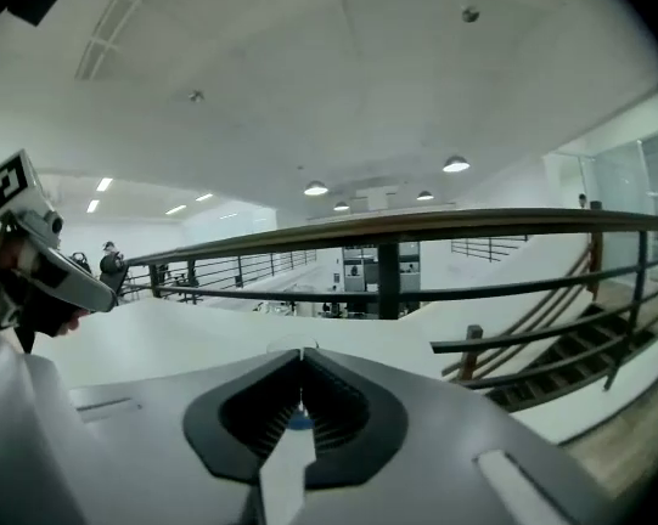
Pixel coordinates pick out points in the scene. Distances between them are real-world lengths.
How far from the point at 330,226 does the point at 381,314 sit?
0.31 meters

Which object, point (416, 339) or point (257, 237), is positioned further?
point (257, 237)

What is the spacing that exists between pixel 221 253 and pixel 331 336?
0.57 m

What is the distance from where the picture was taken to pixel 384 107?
2.81m

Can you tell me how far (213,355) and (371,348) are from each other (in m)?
0.32

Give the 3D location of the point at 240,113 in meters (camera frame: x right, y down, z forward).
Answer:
(-1.354, -2.416, 2.242)

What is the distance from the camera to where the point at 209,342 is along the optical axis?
36.2cm

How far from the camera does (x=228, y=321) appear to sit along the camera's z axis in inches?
19.08

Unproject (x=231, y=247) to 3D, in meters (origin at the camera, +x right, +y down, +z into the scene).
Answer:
(-0.380, -0.060, 0.656)

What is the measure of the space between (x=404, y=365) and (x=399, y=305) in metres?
0.29

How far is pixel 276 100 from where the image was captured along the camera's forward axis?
89.19 inches

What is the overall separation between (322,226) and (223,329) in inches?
16.41

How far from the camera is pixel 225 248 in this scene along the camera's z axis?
667mm

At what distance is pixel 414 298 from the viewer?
53.6 centimetres

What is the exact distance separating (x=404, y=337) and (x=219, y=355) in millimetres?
378

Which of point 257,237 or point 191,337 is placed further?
point 257,237

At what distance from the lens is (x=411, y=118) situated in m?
3.04

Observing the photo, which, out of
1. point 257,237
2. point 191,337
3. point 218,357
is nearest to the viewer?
point 218,357

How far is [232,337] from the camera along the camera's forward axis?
0.39 m

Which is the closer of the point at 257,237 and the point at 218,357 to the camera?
the point at 218,357

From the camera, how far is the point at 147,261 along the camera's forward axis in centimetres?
90.2

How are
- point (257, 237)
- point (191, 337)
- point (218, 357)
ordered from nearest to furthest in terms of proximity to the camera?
1. point (218, 357)
2. point (191, 337)
3. point (257, 237)

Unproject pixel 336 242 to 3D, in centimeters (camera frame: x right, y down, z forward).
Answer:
(2.3, -6.1, 55.6)
